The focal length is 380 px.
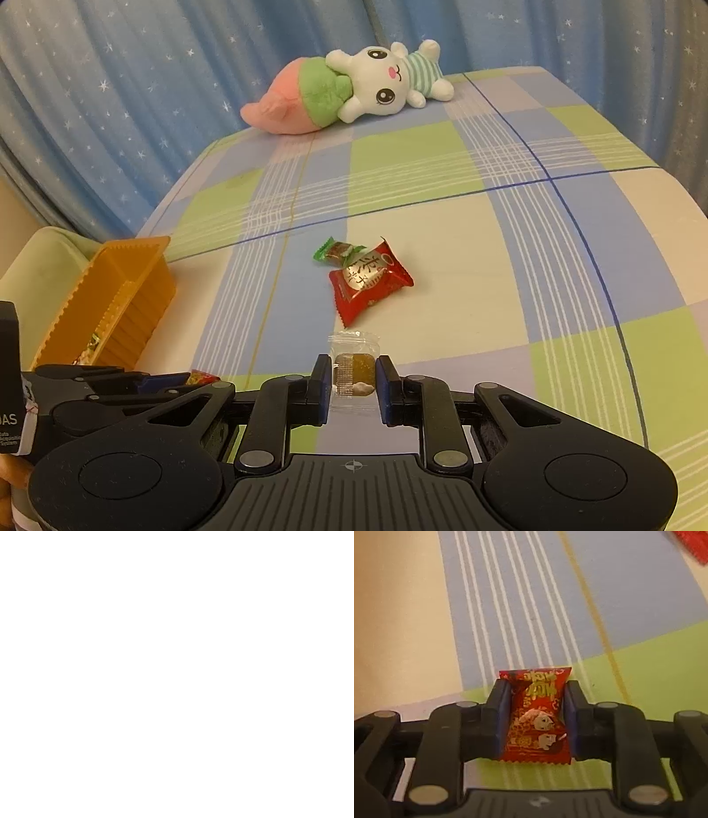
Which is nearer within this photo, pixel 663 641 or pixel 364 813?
pixel 364 813

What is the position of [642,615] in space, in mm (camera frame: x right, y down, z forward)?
(62, -31, 200)

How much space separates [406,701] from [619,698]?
0.105 m

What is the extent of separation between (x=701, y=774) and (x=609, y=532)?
7.35 inches

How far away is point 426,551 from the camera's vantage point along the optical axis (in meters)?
0.215

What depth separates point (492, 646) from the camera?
0.630 ft

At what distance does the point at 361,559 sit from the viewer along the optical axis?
212mm

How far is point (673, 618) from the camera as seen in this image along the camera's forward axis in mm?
199

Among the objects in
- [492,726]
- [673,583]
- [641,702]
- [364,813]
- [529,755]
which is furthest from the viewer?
[673,583]

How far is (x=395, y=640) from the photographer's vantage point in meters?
0.192

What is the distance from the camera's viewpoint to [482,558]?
21.4cm

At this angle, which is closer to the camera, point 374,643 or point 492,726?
point 492,726

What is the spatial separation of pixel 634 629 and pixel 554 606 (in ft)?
0.148

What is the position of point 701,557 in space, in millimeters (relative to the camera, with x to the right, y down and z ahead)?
(109, -71, 211)

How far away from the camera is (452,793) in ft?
0.221

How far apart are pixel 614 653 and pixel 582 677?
0.86 inches

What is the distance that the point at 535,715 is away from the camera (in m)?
0.151

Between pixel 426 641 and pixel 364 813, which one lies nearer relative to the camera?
pixel 364 813

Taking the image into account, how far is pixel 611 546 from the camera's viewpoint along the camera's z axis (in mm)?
218

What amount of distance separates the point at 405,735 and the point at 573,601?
13.3 cm

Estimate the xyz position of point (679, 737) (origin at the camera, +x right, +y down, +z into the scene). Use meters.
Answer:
(0.038, 0.018, 0.092)

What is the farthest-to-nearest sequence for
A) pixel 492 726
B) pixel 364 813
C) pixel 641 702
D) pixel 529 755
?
pixel 641 702 → pixel 529 755 → pixel 492 726 → pixel 364 813

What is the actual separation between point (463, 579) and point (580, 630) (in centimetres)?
7.3
